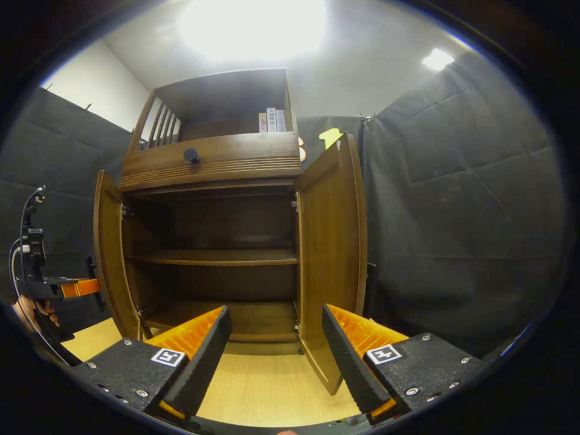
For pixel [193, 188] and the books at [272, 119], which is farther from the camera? the books at [272, 119]
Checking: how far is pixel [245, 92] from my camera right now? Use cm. 66.7 cm
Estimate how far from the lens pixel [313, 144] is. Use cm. 127.1 cm
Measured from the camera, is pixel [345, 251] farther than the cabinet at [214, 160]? no
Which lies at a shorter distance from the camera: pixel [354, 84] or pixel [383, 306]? pixel [383, 306]
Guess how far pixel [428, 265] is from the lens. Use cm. 63.8 cm
